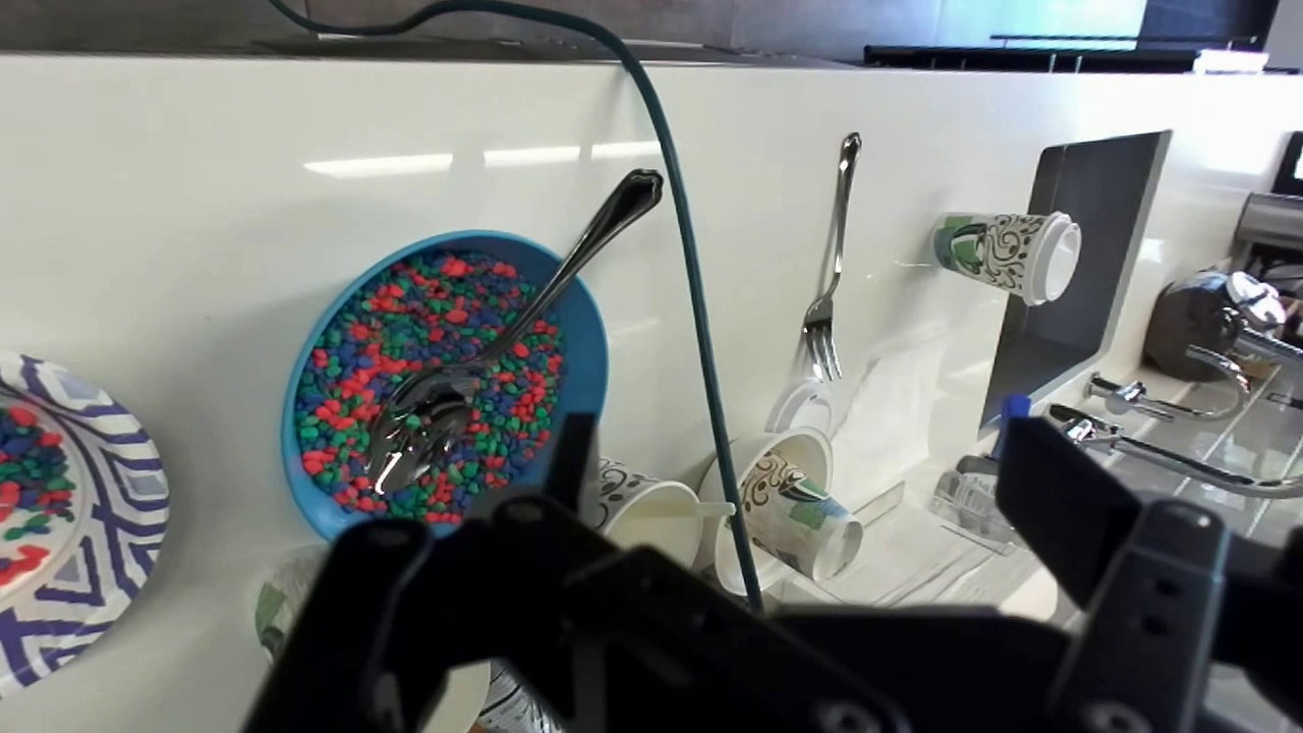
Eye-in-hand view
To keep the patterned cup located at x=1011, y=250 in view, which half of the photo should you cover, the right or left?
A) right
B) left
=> B)
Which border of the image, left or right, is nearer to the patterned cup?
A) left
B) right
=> B)
